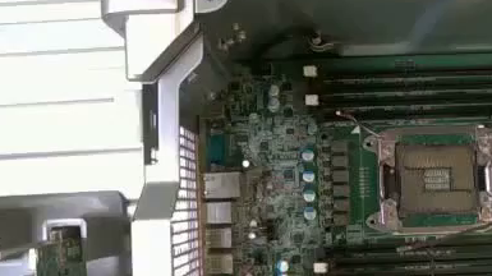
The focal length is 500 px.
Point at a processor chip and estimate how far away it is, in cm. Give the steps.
Pixel: (436, 174)
Opposite edges: (399, 180), (476, 177)
Size in the image = sqrt((476 - 399)^2 + (180 - 177)^2) = 77 px
Real size: about 5.5 cm
Distance = focal length * real size / size in the image = 500 * 5.5 / 77 = 35.7 cm
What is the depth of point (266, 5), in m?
0.250
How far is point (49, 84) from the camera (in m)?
0.387
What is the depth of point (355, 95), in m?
0.362
